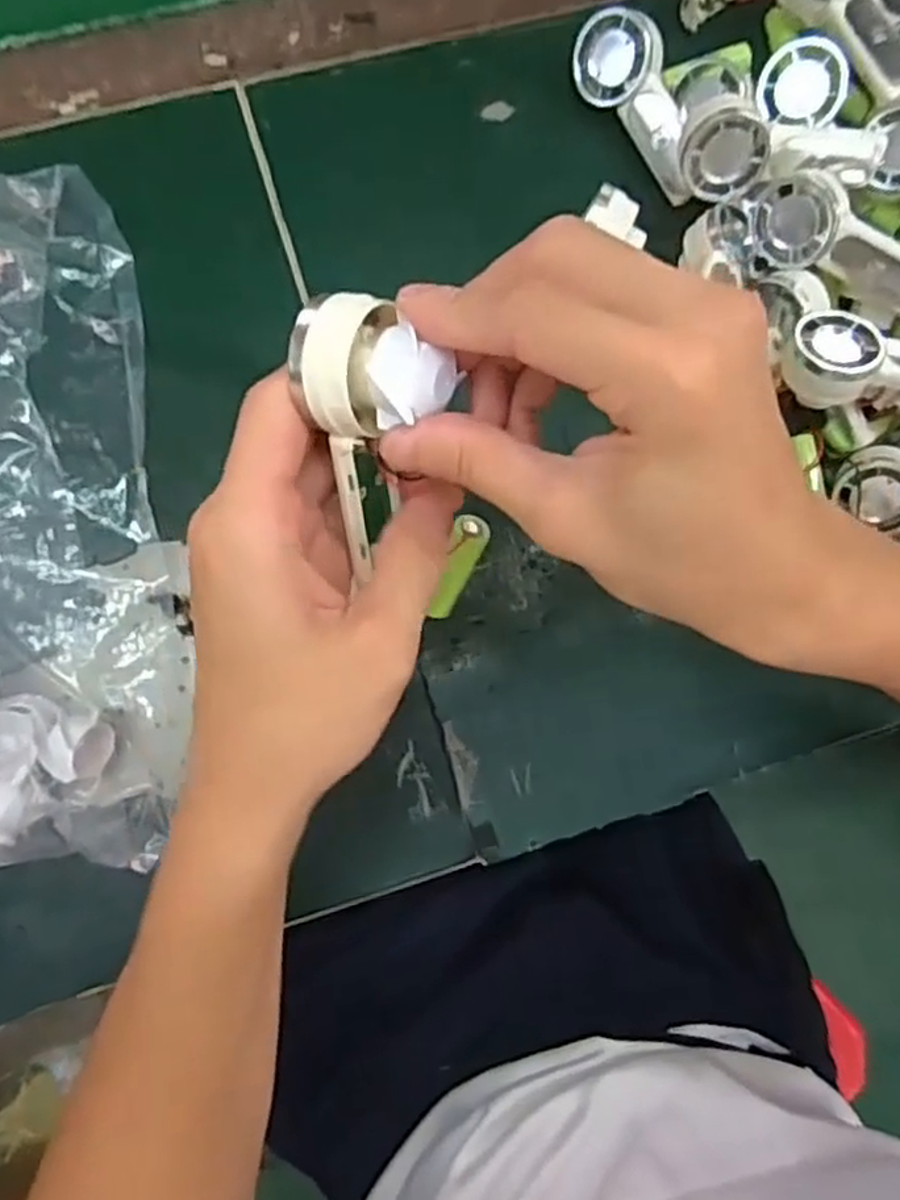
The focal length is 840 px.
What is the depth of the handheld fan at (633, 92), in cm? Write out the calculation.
Endpoints: (620, 5), (674, 206)
Real span: about 10.3 cm
Apparent span = sqrt((674 - 620)^2 + (206 - 5)^2) = 208 px
Depth = focal length * real span / apparent span = 840 * 10.3 / 208 = 41.6 cm
